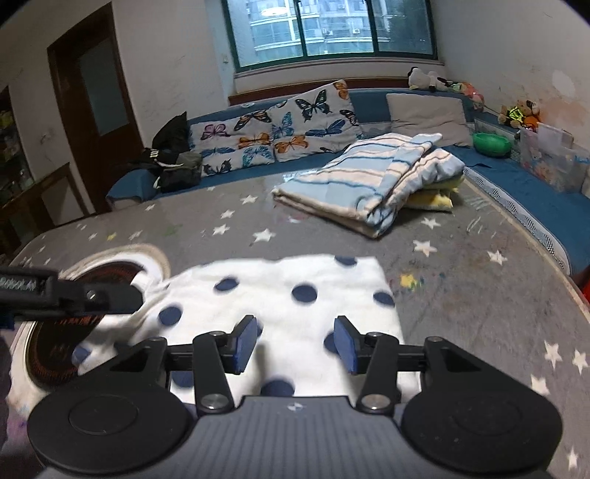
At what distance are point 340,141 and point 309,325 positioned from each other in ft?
5.62

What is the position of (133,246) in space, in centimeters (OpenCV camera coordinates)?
(-26.5, -1.5, 39.4)

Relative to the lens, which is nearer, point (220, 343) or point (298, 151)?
point (220, 343)

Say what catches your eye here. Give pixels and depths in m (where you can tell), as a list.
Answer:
- folded blue-and-white striped blanket [368,185]: 0.314 m
- grey pillow [428,114]: 1.573 m
- round black hotplate [55,343]
- grey star-patterned table [460,295]: 0.220 m

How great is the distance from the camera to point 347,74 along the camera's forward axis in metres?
2.10

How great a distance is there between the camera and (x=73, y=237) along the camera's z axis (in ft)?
1.61

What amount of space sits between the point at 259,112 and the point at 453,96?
1.46 meters

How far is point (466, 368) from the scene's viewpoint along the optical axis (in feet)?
0.22

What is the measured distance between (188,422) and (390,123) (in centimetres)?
207.1

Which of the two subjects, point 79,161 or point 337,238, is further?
point 79,161

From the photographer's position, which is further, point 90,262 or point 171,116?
point 171,116

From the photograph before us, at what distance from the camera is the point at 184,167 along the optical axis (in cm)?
149.0

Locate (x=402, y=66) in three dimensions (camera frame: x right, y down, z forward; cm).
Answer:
(102.8, -180.9, 202.5)

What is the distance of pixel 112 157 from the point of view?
219.8 centimetres

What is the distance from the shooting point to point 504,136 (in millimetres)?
1268

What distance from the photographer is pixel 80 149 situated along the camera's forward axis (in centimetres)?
204.1

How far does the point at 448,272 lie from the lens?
245 millimetres

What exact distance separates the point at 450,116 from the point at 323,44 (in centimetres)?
147.7
